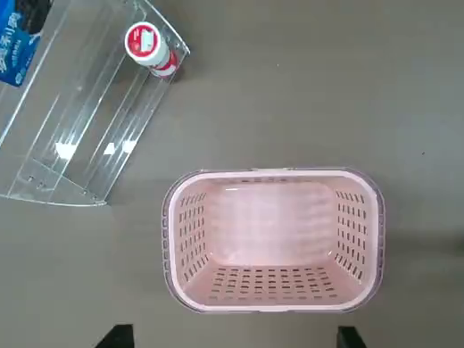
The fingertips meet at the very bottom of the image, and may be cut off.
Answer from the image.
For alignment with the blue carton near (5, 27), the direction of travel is left.
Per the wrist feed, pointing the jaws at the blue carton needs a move up.
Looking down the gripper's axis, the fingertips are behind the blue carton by 23.5 centimeters.
